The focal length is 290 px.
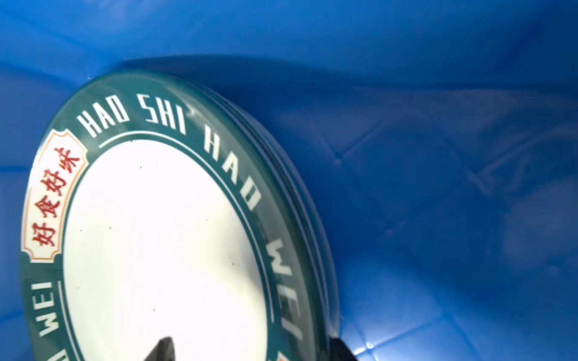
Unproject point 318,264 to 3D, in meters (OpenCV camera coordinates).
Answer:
(0.009, 0.027, 0.099)

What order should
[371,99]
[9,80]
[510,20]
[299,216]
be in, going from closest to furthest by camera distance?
[510,20] → [299,216] → [371,99] → [9,80]

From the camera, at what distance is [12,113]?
0.155 m

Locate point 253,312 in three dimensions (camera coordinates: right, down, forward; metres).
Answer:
(-0.015, 0.051, 0.113)

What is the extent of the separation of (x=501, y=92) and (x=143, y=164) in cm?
14.9

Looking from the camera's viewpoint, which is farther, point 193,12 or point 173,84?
point 173,84

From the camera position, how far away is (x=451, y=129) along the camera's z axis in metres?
0.117

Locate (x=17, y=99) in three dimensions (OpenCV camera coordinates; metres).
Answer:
(-0.167, -0.047, 0.157)

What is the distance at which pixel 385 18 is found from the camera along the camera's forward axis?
0.073 m

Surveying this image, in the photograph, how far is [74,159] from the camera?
0.489 feet

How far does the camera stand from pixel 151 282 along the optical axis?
13.9 centimetres

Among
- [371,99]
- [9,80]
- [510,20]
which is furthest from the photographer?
[9,80]

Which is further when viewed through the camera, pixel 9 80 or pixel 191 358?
pixel 9 80

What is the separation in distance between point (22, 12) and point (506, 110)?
0.171 m

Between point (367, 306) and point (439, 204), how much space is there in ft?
0.167

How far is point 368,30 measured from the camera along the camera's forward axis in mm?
79

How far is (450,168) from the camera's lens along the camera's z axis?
0.386 ft

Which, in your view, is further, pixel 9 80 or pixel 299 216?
pixel 9 80

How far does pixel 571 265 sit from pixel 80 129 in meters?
0.213

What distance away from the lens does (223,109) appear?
0.106m

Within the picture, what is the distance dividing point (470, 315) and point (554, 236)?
0.123ft

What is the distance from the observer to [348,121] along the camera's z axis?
0.131 meters

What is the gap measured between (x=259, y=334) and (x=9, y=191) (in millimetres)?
179
